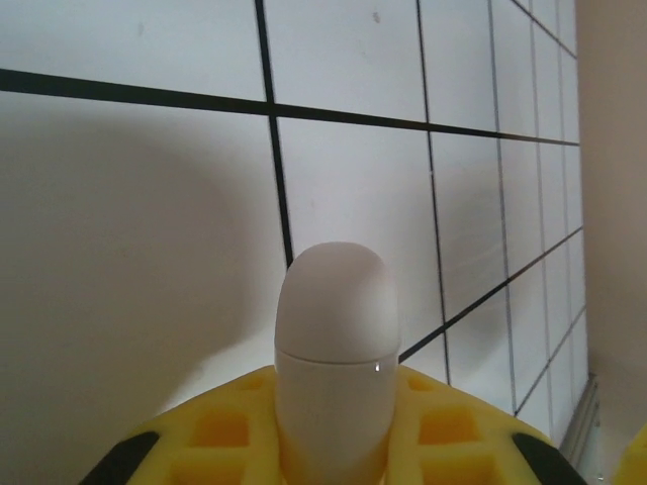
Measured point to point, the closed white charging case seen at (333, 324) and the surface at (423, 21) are 18.2 cm apart.
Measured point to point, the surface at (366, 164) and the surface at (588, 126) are 50.7 cm apart.
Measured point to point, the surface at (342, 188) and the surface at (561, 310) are 36.1 cm apart.
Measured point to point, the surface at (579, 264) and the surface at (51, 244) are 54.0 cm apart.
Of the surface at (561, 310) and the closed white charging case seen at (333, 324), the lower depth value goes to the closed white charging case seen at (333, 324).
